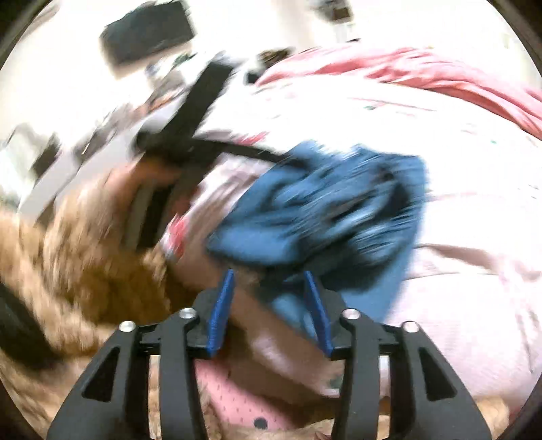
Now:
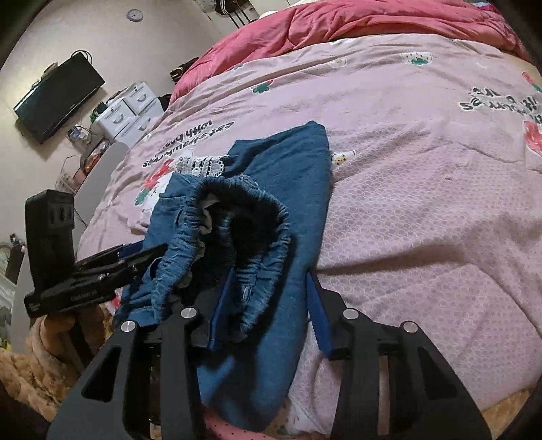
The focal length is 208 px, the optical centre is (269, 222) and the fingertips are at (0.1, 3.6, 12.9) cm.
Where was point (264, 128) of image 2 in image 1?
[374, 141]
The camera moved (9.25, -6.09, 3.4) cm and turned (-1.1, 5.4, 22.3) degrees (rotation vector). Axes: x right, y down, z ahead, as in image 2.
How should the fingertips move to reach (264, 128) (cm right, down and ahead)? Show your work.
Same point in image 1: (374, 141)
Lens distortion: too large to triangulate
Depth by eye ≈ 25.5 cm
Right of the camera ≈ -0.7 cm
Down from the camera ≈ -12.5 cm
From the fingertips = (right, down, depth) - fingertips = (-0.7, -12.5, 25.5) - (0.1, 3.6, 12.9) = (-0.8, -16.1, 12.6) cm
Between the fingers? no
